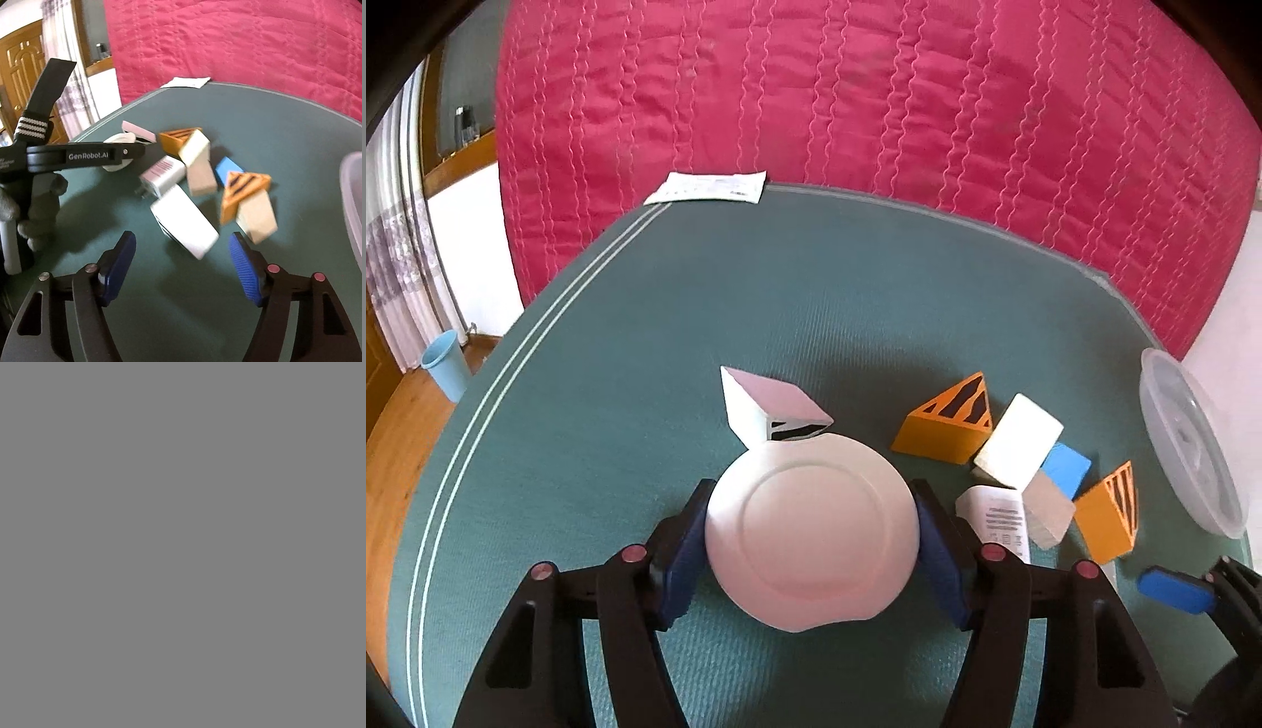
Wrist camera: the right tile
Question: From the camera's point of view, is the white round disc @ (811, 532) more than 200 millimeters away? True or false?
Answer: False.

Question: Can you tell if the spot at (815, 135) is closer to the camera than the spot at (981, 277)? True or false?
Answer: False.

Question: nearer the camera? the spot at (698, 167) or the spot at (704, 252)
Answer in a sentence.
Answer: Between the spot at (698, 167) and the spot at (704, 252), the one that comes first in depth is the spot at (704, 252).

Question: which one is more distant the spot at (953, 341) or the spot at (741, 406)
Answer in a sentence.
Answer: Between the spot at (741, 406) and the spot at (953, 341), the one that lies farther from the camera is the spot at (953, 341).

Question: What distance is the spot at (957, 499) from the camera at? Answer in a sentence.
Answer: From the lens, the spot at (957, 499) is about 147 millimeters away.

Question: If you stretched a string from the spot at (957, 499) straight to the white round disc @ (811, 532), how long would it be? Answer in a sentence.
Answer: The actual distance between the spot at (957, 499) and the white round disc @ (811, 532) is close to 83 millimeters.

